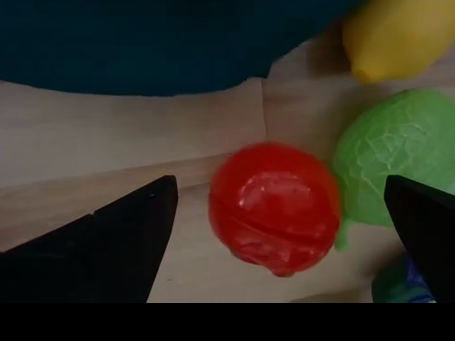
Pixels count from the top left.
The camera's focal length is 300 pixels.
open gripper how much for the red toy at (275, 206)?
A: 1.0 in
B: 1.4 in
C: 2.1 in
C
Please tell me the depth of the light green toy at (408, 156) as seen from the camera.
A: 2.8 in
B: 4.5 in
B
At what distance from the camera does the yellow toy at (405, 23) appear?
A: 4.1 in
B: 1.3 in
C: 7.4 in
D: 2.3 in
A
